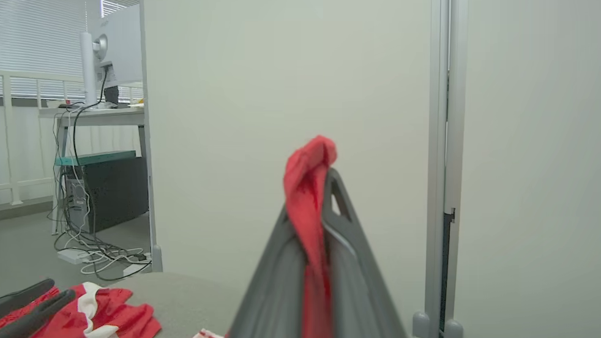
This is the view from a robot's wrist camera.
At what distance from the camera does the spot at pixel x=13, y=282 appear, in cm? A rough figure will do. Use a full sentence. The spot at pixel x=13, y=282 appears at a camera distance of 145 cm.
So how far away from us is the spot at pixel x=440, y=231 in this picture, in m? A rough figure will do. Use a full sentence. The depth of the spot at pixel x=440, y=231 is 0.66 m.
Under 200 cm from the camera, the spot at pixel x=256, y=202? yes
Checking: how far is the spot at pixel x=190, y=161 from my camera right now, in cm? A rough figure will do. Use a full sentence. The camera sees the spot at pixel x=190, y=161 at a depth of 103 cm.
